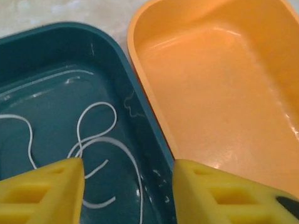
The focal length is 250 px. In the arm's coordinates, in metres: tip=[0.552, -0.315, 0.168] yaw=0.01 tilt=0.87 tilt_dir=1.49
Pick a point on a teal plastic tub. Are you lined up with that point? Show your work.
Teal plastic tub: at (24, 38)
Going straight down, the gripper lands at: (111, 180)
Gap right in the image ~ -0.077 m
Gap up in the image ~ 0.104 m
Image right, in the arm's axes = (cos(yaw), sin(yaw)) = (cos(0.01), sin(0.01)) = (1.000, 0.010)
Image up, in the arm's axes = (-sin(yaw), cos(yaw)) = (-0.010, 1.000)
Move = gap right * image right + gap up * image up = -0.077 * (1.000, 0.010) + 0.104 * (-0.010, 1.000) = (-0.078, 0.103) m
New position = tip + move = (0.552, -0.315) + (-0.078, 0.103) = (0.474, -0.212) m
Length of the move = sqrt((-0.078)**2 + 0.103**2) = 0.129 m
Lined up (within 0.02 m)? 0.129 >= 0.02, so no
